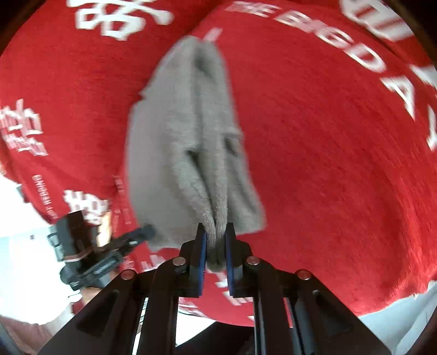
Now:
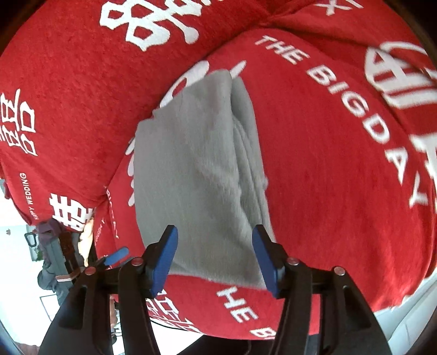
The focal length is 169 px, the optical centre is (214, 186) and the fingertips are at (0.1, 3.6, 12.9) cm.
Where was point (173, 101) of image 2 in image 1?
[154, 79]
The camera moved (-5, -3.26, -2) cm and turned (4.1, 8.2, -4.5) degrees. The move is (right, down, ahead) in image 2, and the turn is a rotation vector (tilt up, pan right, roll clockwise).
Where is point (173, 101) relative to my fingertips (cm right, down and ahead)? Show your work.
Same point in image 1: (154, 79)
Lens distortion: too large to triangulate
Depth ≈ 23.3 cm
Right of the camera ≈ -6.4 cm
Down from the camera ≈ -13.2 cm
From the fingertips = (right, down, depth) − fingertips = (-6.4, -13.2, 23.3) − (0.1, 3.6, 12.9) = (-6.5, -16.8, 10.4) cm
Between the fingers? no
